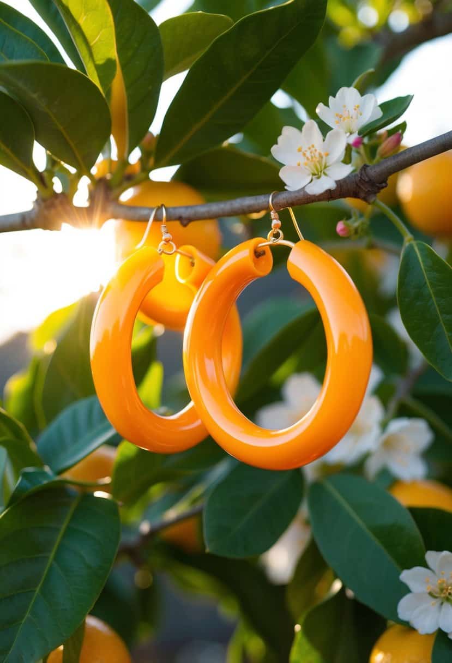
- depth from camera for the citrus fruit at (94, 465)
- 0.452 m.
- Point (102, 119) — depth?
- 0.359 m.
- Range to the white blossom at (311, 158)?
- 0.341 m.
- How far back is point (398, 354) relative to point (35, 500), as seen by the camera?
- 0.102 m.
